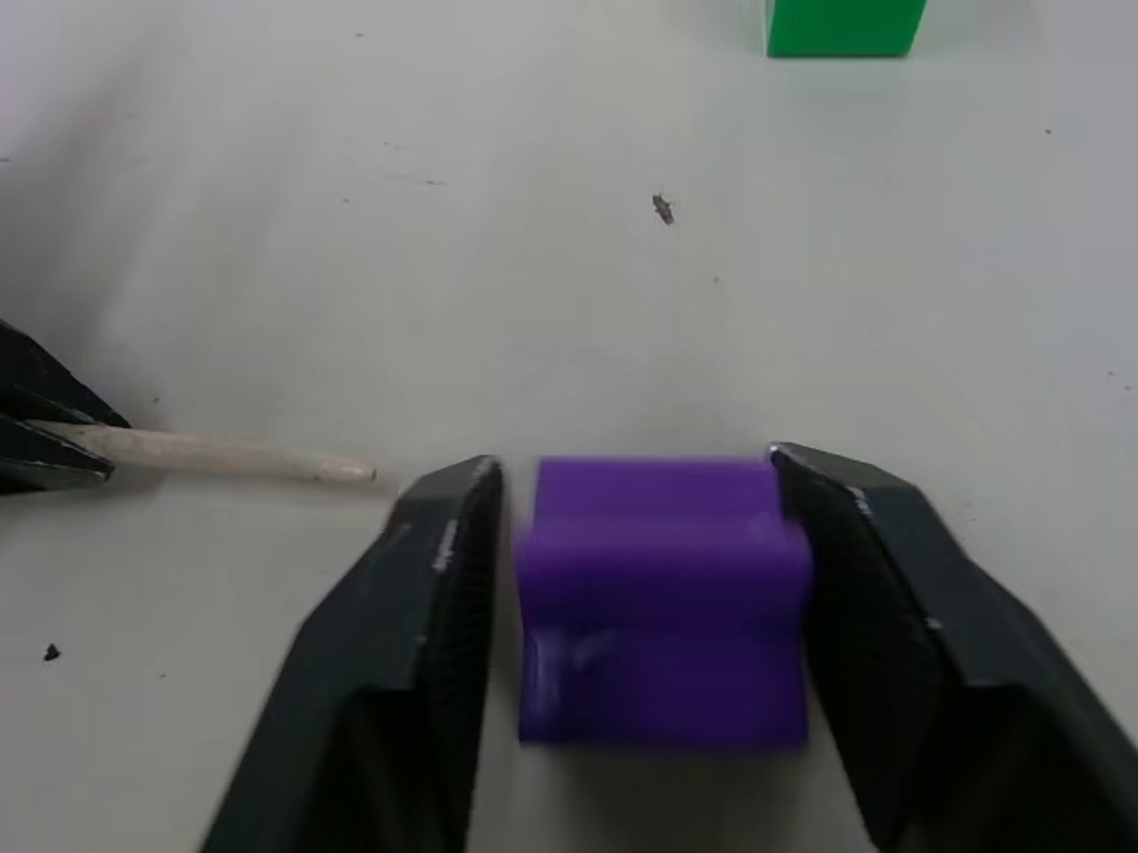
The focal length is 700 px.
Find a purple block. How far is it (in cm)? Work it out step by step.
Pixel: (660, 599)
Endpoints: (663, 747), (667, 459)
Size in the image = sqrt((667 - 663)**2 + (747 - 459)**2) = 288 px
Physical size ~ 3.2 cm
Depth = focal length * physical size / size in the image = 700 * 3.2 / 288 = 7.8 cm
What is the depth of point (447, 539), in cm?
7.0
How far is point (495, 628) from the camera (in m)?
0.09
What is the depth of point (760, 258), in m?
0.12
